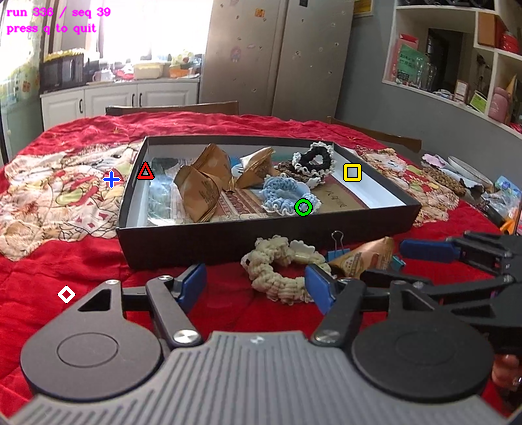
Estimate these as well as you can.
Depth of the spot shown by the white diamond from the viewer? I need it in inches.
about 5.2 inches
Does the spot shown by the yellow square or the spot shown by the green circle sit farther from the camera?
the spot shown by the yellow square
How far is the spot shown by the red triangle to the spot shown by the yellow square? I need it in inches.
about 12.3 inches
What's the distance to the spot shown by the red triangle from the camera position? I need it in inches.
about 11.3 inches
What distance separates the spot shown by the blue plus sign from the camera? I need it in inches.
about 11.1 inches
